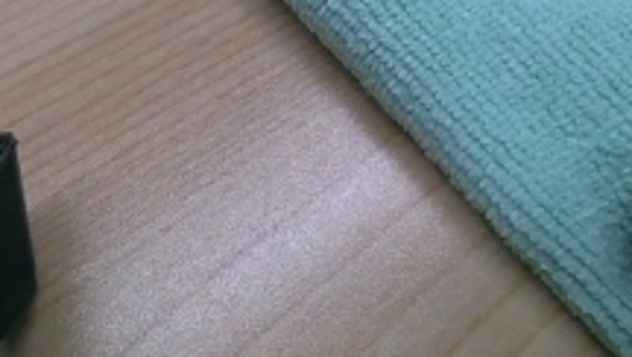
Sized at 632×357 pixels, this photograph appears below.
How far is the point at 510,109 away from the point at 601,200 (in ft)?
0.06

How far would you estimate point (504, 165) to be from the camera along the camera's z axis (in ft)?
0.31

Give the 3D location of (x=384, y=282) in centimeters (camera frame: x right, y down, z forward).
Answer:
(1.0, 1.6, 9.8)

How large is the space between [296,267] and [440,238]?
0.076 ft

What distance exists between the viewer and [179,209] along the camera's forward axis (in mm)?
100

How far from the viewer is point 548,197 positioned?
0.304ft

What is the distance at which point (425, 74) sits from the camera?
98 millimetres

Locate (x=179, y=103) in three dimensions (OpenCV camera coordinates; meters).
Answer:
(-0.023, -0.013, 0.108)

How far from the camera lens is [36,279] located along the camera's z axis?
0.09 metres

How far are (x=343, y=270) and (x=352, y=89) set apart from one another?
3.0cm

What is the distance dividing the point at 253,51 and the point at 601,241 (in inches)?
2.53

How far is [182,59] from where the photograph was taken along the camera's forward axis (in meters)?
0.11

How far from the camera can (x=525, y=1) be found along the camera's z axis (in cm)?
10.7

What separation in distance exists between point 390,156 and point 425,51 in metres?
0.02

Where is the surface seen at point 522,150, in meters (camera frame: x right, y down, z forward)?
(0.031, -0.004, 0.095)

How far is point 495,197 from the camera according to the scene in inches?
3.70

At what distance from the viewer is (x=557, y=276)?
91mm
